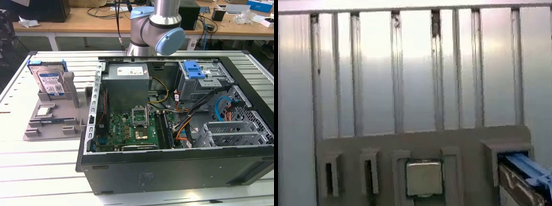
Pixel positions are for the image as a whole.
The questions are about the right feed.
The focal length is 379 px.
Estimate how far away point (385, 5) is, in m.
0.37
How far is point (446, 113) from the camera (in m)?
0.37
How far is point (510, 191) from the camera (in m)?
0.29
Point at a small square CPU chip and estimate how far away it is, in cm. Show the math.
Position in the image: (424, 178)
Edge pixels: (406, 179), (442, 179)
Size in the image = 442 − 406 = 36 px
Actual size ≈ 3.3 cm
Distance = focal length × actual size / size in the image = 379 × 3.3 / 36 = 34.7 cm
